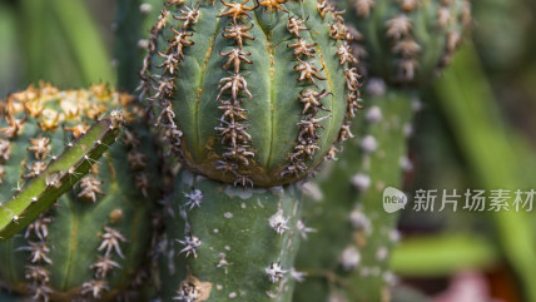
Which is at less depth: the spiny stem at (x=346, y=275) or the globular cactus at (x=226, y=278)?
globular cactus
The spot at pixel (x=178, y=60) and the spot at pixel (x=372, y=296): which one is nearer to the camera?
spot at pixel (x=178, y=60)
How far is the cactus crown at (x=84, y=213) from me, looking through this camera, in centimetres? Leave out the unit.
34.0
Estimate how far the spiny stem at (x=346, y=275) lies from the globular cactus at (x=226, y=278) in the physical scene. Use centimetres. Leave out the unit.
7.1
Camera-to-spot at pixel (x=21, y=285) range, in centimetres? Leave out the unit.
34.3
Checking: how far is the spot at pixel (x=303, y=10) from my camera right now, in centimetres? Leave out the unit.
32.3
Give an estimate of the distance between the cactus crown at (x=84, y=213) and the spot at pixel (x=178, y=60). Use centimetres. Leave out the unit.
4.5
